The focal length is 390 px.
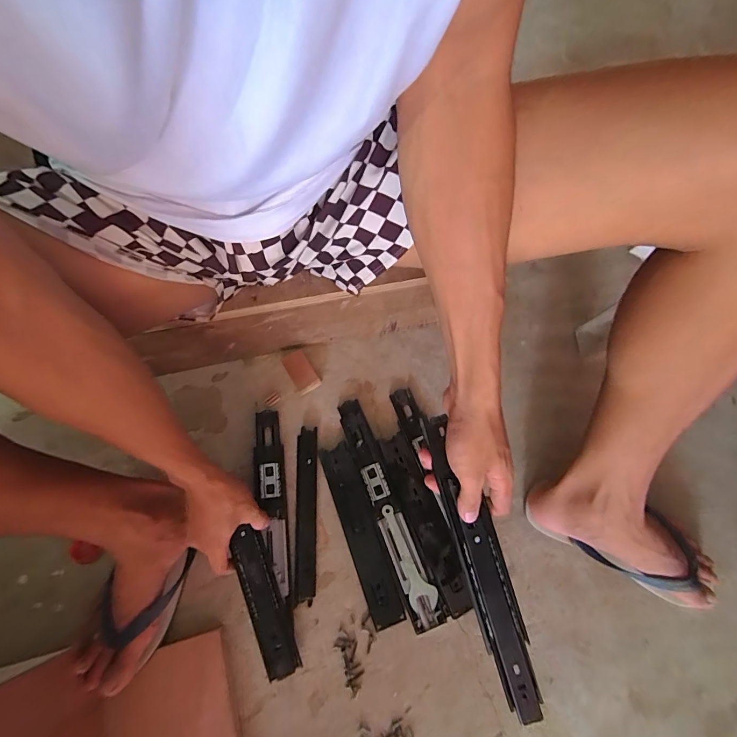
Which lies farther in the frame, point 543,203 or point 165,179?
point 543,203

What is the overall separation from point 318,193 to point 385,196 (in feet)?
0.21

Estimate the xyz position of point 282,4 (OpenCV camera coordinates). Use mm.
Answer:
(-39, -166, 179)

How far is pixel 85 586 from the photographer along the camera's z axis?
54.8 centimetres

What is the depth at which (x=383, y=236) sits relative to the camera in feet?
1.28

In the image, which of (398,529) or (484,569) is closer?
(484,569)

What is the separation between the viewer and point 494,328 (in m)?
0.34

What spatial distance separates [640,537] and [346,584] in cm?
37.4

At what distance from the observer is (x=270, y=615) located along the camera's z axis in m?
0.52

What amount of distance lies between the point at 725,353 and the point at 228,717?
0.68 meters

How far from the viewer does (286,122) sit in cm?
23.5

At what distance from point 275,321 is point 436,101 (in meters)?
0.34

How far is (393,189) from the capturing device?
1.188 ft

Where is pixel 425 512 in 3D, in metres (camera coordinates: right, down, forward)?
(0.080, 0.204, 0.558)

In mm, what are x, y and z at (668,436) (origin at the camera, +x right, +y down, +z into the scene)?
(308, 69, 412)

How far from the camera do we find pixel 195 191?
291 millimetres

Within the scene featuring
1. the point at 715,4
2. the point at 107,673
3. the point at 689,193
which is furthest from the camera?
the point at 715,4

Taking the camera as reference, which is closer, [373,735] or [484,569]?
[484,569]

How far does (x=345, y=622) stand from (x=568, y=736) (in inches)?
11.97

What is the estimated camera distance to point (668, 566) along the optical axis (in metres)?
0.48

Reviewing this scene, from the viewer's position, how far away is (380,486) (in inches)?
22.41

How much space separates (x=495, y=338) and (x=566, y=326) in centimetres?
40.9

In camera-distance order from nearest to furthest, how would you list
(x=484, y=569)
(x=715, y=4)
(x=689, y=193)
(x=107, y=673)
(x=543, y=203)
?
(x=689, y=193) < (x=543, y=203) < (x=484, y=569) < (x=107, y=673) < (x=715, y=4)
